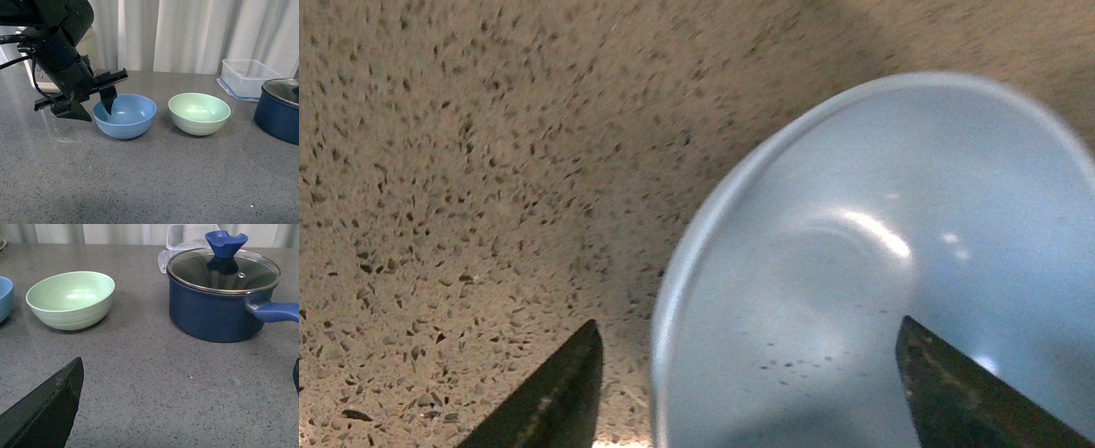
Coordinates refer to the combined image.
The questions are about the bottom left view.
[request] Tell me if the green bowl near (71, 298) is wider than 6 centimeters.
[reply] Yes.
